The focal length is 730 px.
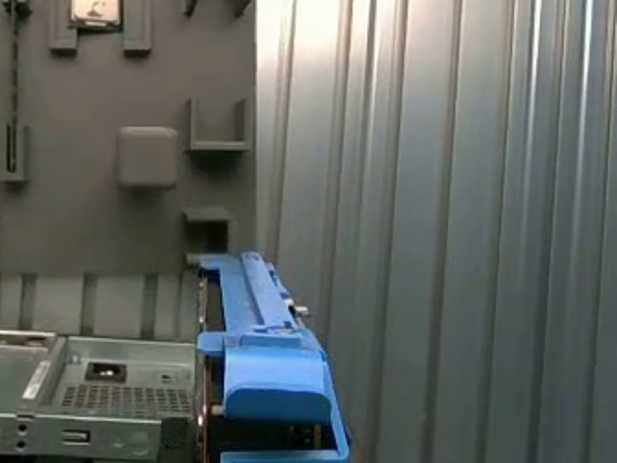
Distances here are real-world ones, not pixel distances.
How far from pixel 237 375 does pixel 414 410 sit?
436 millimetres

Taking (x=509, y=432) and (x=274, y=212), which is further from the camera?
(x=509, y=432)

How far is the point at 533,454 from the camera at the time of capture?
21.73 inches

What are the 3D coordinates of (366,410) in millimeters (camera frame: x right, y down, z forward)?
(38, 123, 521)

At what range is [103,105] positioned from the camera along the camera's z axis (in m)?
0.457

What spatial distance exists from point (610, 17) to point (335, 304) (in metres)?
0.295

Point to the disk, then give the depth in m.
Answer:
[248,326], 0.136 m

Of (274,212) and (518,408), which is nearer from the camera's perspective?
(274,212)

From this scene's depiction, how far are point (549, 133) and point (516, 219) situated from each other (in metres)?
0.068

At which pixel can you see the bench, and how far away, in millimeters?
(496, 179), 536 millimeters

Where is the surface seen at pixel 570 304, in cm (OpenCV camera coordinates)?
(18.6, 5.1, 55.3)

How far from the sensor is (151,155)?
0.332 meters

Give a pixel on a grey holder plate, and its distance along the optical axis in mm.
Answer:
(94, 105), 455 mm

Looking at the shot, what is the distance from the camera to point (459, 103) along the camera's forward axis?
52.6 centimetres

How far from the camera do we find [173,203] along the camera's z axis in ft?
1.549

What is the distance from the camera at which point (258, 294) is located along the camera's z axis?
154 millimetres

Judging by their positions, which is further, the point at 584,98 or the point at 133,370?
the point at 584,98

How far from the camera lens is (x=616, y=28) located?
0.551 metres

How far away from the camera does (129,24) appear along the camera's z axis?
450 millimetres

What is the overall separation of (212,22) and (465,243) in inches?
9.25
